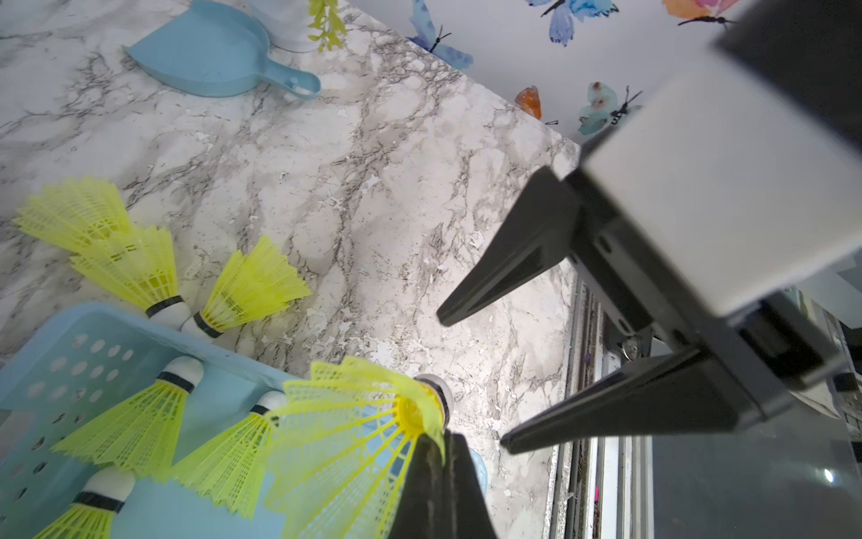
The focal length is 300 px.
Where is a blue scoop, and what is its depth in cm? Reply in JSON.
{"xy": [204, 53], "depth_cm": 36.8}
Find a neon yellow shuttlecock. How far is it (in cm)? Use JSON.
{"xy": [76, 212], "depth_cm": 24.0}
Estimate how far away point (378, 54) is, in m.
0.47
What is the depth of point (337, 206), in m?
0.36
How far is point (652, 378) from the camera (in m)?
0.10
